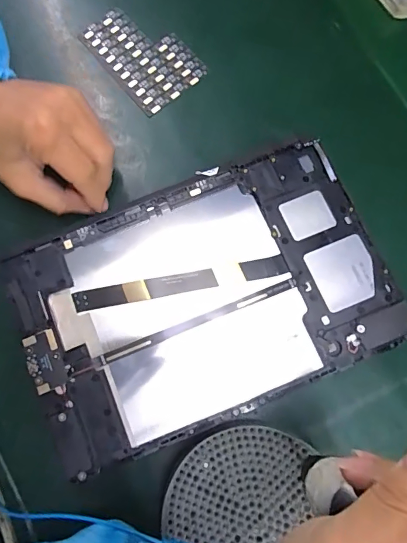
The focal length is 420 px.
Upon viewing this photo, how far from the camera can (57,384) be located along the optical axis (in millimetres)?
267

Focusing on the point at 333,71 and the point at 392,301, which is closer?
the point at 392,301

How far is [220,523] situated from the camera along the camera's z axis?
0.921ft

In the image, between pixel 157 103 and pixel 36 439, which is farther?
pixel 157 103

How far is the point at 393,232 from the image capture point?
0.328m

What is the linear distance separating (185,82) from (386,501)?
297 millimetres

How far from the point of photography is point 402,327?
0.285 metres

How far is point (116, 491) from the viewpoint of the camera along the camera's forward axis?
27.9cm

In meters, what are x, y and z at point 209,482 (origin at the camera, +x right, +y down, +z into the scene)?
(0.002, 0.133, 0.284)

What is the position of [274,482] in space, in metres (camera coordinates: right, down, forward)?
(0.042, 0.132, 0.287)

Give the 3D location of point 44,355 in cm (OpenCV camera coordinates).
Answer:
(-10.5, 5.3, 26.9)

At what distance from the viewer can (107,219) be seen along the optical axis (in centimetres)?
28.5

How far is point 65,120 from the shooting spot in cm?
24.3

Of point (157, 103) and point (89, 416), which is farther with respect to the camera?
point (157, 103)

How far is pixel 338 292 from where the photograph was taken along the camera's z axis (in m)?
0.289

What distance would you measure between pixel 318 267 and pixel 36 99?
0.689 feet

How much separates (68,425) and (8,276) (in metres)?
0.105

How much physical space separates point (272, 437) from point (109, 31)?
336mm

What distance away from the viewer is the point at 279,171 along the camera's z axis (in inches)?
11.61

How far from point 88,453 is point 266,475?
114mm

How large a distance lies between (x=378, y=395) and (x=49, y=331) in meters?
0.225
